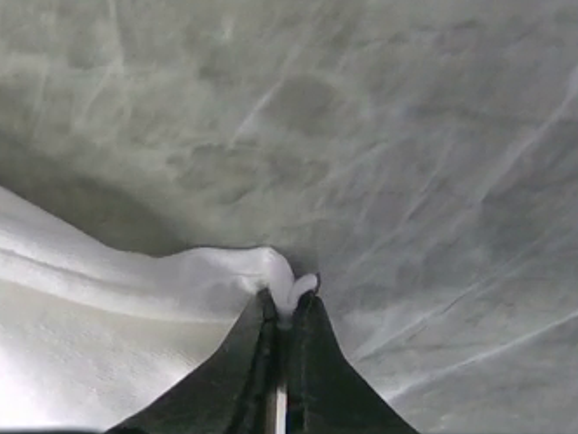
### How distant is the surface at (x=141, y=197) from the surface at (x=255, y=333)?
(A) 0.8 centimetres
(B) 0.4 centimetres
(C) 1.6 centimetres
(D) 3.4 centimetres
(D) 3.4 centimetres

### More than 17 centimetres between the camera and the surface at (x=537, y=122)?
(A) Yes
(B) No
(B) No

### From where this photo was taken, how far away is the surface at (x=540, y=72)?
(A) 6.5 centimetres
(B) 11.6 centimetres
(B) 11.6 centimetres

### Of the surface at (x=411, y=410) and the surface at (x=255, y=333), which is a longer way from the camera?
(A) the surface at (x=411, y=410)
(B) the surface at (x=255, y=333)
(A) the surface at (x=411, y=410)

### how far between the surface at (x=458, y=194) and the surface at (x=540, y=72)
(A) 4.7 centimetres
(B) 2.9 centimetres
(B) 2.9 centimetres

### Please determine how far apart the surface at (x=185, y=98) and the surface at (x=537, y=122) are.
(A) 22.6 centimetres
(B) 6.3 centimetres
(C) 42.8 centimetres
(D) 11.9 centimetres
(B) 6.3 centimetres

